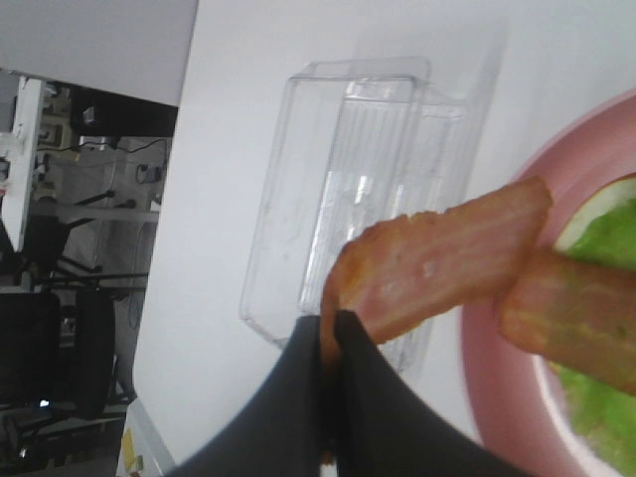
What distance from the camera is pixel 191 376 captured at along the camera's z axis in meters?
0.56

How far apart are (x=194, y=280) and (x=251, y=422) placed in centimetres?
52.1

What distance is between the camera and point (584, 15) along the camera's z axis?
245 mm

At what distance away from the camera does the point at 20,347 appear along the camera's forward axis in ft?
6.98

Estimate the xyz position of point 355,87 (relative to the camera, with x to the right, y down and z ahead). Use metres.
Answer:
(0.028, -0.100, 0.376)

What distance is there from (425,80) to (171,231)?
1.522ft

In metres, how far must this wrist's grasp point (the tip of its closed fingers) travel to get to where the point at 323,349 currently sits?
0.02

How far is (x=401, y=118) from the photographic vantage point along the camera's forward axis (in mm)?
333

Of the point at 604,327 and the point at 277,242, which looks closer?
the point at 604,327

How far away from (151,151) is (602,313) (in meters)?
2.95

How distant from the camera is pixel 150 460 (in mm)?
1193

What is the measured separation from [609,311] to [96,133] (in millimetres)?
1363

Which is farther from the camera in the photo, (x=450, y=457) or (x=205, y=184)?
(x=205, y=184)

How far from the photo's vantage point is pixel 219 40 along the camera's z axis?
0.57m

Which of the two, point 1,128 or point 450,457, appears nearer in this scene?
point 450,457

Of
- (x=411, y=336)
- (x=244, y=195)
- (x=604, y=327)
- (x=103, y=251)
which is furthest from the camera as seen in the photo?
(x=103, y=251)

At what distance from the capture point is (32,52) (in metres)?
0.56

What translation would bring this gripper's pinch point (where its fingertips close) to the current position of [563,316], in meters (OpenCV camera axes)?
(0.102, 0.009, 0.087)

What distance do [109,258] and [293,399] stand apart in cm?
353.3

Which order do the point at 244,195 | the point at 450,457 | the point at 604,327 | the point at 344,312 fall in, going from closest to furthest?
the point at 450,457 < the point at 344,312 < the point at 604,327 < the point at 244,195

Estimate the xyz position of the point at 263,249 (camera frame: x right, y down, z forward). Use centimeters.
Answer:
(-4.2, 2.3, 38.4)

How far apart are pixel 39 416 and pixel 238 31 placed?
2.17m

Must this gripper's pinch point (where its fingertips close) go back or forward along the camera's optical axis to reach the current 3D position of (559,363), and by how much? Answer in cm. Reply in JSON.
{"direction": "forward", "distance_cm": 8.8}

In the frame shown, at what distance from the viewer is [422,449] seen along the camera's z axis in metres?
0.07

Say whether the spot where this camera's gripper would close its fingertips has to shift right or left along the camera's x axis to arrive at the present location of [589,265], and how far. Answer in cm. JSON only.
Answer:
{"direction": "right", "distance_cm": 11.0}

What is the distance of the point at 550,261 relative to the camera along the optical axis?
21.9 cm

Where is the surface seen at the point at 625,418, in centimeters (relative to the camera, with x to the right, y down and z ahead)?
(11.6, 7.5, 18.9)
